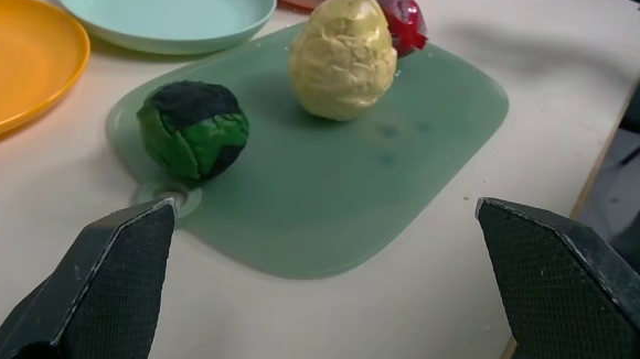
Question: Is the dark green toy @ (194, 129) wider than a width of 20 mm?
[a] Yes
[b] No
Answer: a

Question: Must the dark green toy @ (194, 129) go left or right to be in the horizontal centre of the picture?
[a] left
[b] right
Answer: b

